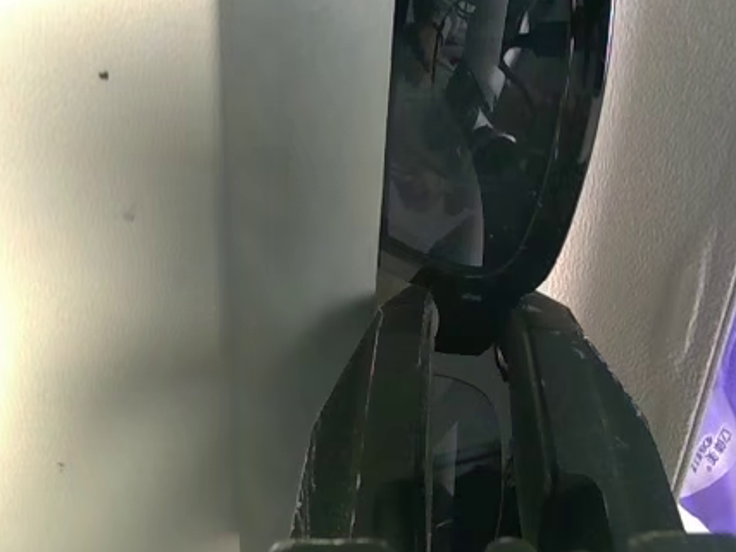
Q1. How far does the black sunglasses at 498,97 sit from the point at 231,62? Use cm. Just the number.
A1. 4.8

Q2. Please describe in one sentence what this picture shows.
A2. Two dark gripper fingers are positioned around a glossy black object resembling a pair of sunglasses, with pale surfaces on either side and part of a purple item at the right edge.

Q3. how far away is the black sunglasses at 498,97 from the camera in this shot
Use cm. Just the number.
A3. 10.9

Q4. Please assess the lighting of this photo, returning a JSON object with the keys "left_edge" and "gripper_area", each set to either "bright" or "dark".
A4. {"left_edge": "bright", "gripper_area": "dark"}

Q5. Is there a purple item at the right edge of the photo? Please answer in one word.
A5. Yes

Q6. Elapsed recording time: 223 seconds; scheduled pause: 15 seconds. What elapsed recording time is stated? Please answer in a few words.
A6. 223 seconds

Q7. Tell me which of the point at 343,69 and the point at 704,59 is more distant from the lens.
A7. point at 704,59

